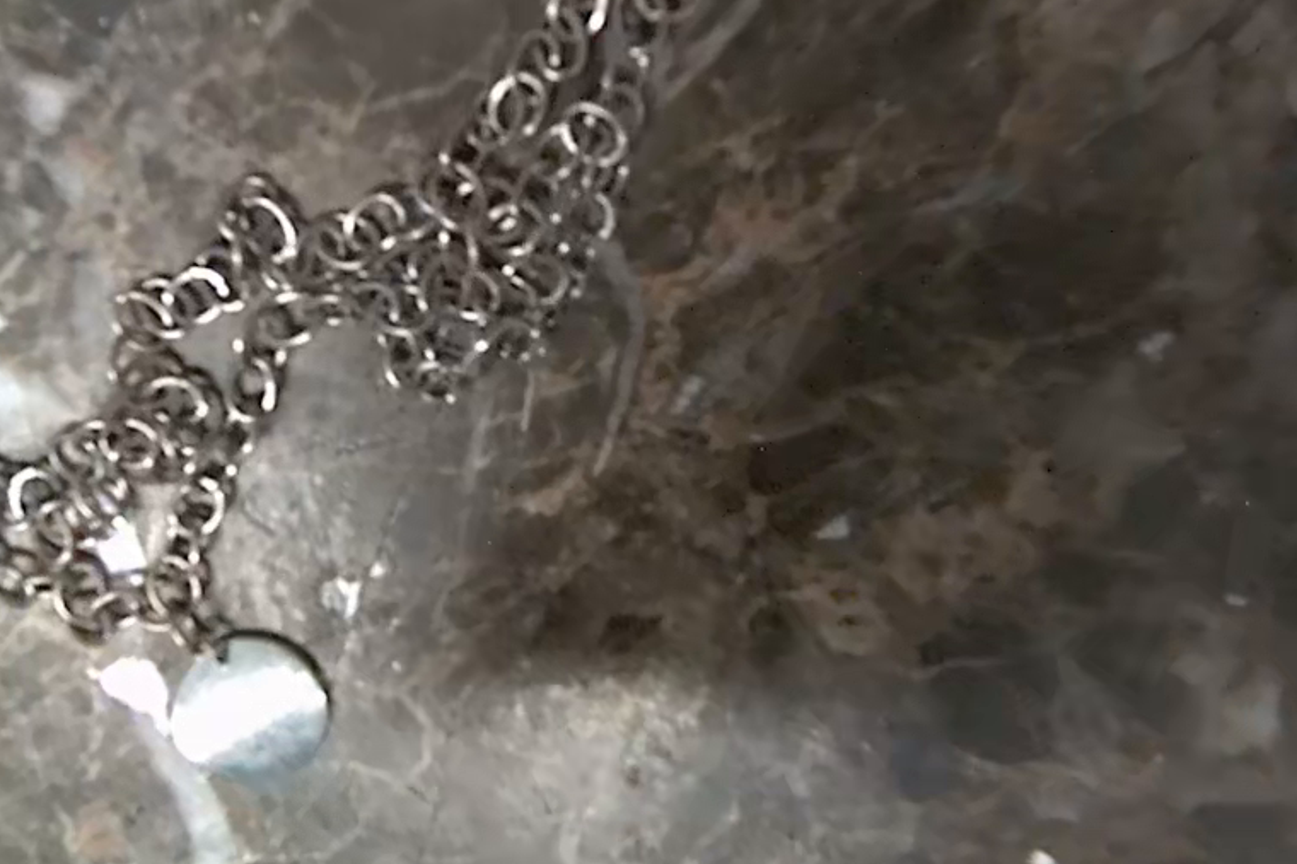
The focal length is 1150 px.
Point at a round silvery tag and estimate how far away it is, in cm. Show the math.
Pixel: (251, 695)
Edge pixels: (175, 688), (329, 726)
Apparent span = sqrt((329 - 175)^2 + (726 - 688)^2) = 159 px
True span ≈ 1.8 cm
Depth = focal length * true span / apparent span = 1150 * 1.8 / 159 = 13.0 cm
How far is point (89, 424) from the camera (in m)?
0.125
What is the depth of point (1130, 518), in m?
0.125
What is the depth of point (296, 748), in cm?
13.5
